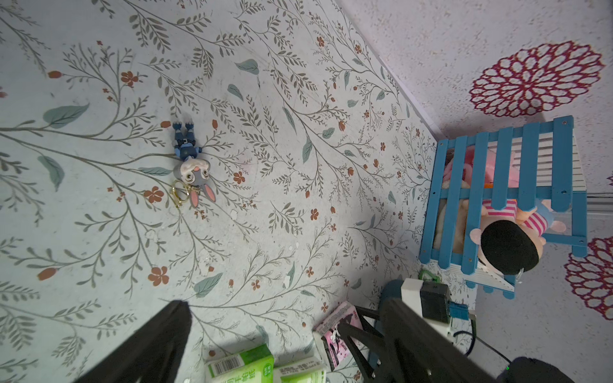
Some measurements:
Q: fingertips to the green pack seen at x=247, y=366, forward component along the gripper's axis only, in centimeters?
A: Around 6.5cm
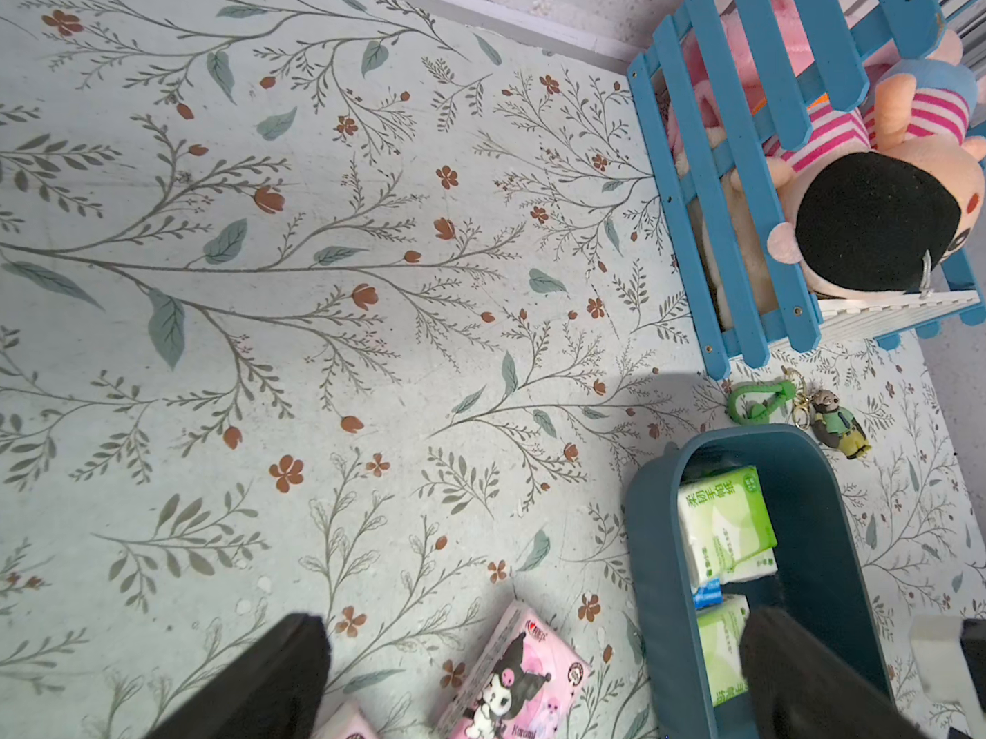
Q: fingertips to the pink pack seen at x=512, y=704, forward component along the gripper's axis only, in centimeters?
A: Around 8.0cm
